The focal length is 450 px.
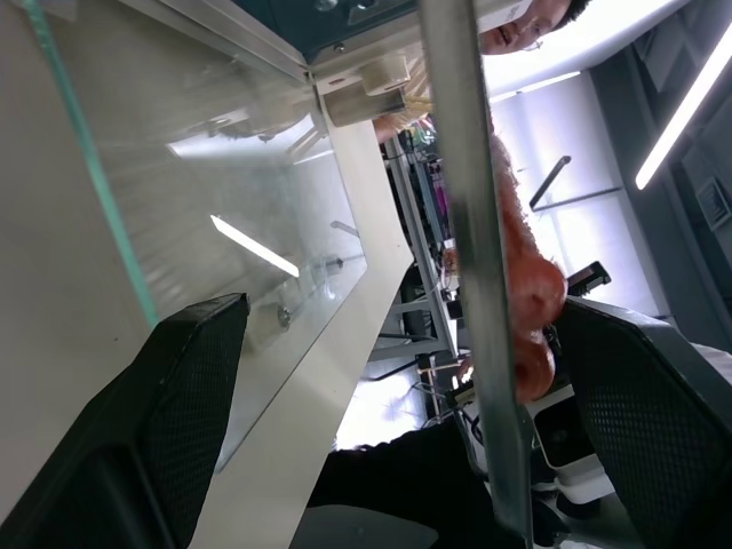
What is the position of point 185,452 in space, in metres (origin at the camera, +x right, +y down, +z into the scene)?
(-0.027, 0.026, 0.066)

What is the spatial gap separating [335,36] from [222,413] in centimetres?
29.0

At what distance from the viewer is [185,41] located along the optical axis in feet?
0.620

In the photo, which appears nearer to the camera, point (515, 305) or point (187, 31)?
point (515, 305)

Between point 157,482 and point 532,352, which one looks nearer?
point 157,482

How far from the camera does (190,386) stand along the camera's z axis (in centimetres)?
6.8

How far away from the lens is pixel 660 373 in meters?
0.064

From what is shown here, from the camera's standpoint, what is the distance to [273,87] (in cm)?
28.2

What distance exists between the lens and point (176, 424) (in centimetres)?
6.3

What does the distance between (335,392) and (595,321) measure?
241mm

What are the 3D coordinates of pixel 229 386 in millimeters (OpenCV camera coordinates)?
(-26, 21, 88)

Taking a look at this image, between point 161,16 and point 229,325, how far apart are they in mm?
147

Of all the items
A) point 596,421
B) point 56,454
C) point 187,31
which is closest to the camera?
point 56,454

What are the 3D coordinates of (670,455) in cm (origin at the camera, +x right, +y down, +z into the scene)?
(4.3, 2.5, 6.2)

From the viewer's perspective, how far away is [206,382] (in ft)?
0.244

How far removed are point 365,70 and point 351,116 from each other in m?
0.075

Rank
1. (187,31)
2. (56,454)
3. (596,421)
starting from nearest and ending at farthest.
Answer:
(56,454)
(596,421)
(187,31)

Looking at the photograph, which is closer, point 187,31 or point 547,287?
point 547,287

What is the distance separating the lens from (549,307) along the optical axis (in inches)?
3.49

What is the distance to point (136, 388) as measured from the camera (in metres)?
0.061

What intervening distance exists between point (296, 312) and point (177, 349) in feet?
0.645

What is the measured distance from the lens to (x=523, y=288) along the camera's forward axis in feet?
0.283

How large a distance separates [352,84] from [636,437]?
361 millimetres
